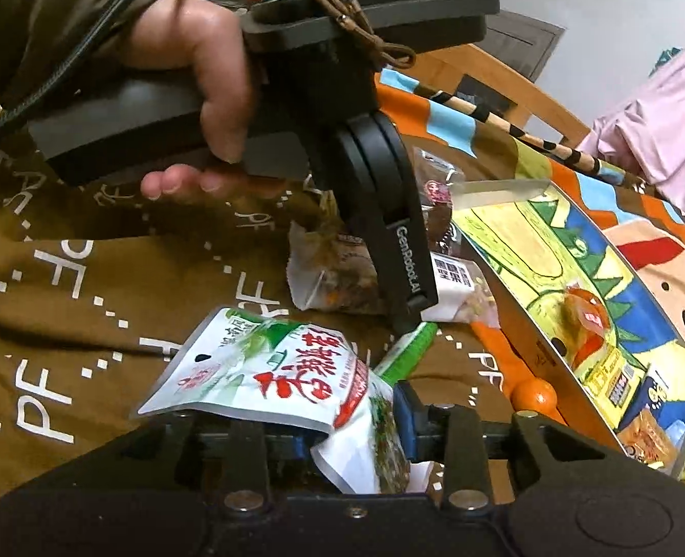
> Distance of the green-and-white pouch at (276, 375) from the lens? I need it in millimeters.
It's about 105 millimeters away.
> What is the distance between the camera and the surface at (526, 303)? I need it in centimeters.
About 32.4 centimeters.
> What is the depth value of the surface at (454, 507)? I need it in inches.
It's about 2.0 inches away.
